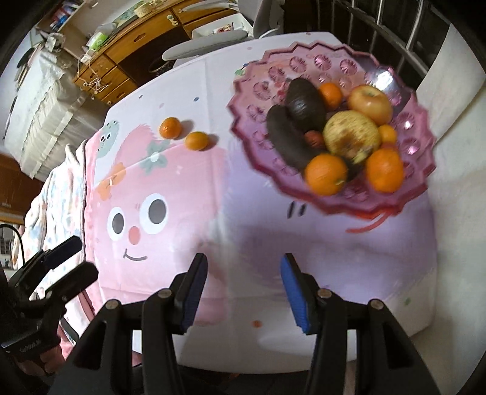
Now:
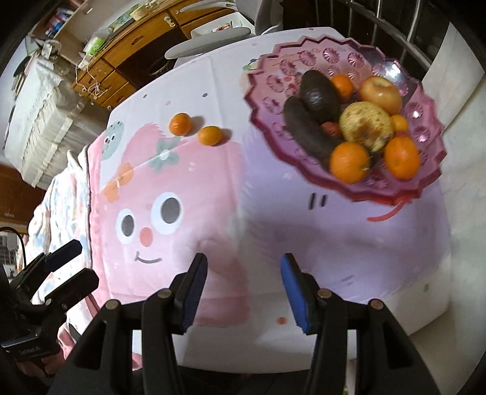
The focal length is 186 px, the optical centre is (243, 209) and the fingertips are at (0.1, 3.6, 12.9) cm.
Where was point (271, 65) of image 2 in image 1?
[260, 72]
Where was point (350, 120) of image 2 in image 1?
[333, 130]
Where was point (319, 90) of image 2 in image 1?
[304, 99]
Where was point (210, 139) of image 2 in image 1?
[196, 145]
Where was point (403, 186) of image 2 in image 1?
[384, 200]
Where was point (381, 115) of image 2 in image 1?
[366, 126]
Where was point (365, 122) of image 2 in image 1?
[348, 133]
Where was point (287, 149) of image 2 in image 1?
[265, 160]
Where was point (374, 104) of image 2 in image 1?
[362, 114]
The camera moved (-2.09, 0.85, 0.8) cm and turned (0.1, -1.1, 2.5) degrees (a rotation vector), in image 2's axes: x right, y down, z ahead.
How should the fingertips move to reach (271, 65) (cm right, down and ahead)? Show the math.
Match in image 1: (260, 72)
Lens distortion: too large to triangulate
Depth ≈ 20.1 cm
Right of the camera ≈ 3.8 cm
Down from the camera ≈ -20.1 cm
From the fingertips = (right, down, depth) - fingertips = (3.8, -20.1, 20.1) - (0.1, 3.6, 12.9) = (3.7, -23.7, 7.2) cm
Is that point where the fingertips would close? no
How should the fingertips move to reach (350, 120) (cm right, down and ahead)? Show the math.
Match in image 1: (333, 130)
Lens distortion: too large to triangulate
Depth ≈ 17.0 cm
Right of the camera ≈ 12.3 cm
Down from the camera ≈ -10.2 cm
From the fingertips = (right, down, depth) - fingertips = (12.3, -10.2, 17.0) - (0.1, 3.6, 12.9) = (12.2, -13.8, 4.1) cm
Is that point where the fingertips would close? no
